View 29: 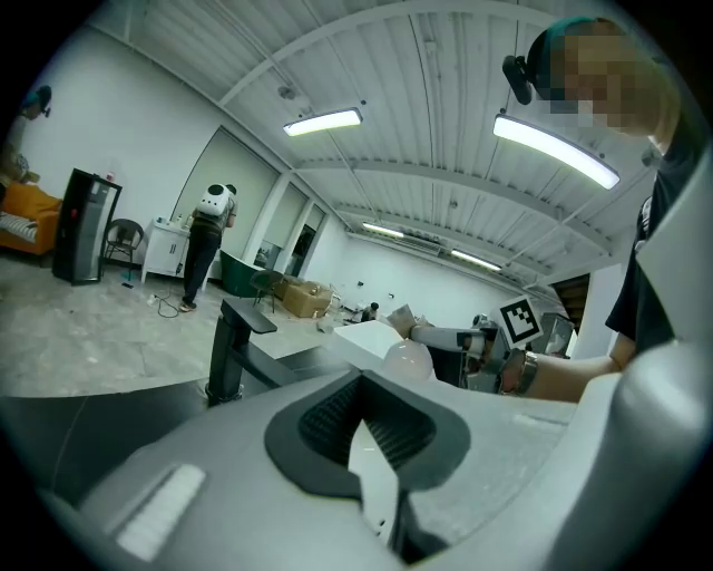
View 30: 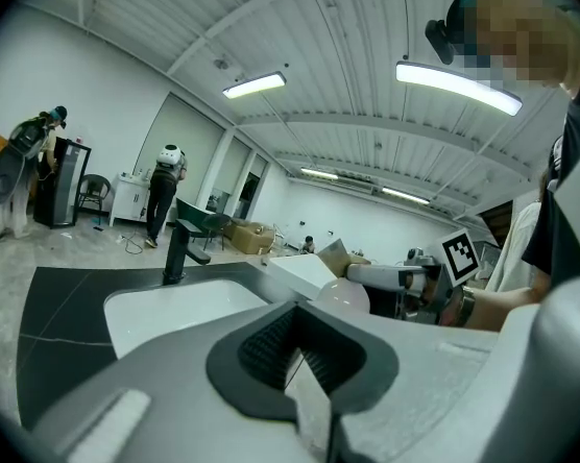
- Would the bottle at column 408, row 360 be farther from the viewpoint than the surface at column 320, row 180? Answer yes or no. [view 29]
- No
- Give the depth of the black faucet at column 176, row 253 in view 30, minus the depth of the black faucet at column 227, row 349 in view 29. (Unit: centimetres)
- 20 cm
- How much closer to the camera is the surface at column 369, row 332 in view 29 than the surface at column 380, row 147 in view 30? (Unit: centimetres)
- 66 cm
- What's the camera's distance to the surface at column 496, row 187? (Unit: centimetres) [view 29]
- 156 cm
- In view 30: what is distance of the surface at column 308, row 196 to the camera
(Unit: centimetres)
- 499 cm
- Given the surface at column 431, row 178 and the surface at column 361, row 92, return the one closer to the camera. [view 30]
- The surface at column 361, row 92
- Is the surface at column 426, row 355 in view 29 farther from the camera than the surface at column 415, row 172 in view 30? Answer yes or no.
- No
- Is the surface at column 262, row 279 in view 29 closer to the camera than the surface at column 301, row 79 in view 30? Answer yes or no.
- No
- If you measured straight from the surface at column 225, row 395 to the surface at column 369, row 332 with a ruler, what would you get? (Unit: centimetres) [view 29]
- 166 cm
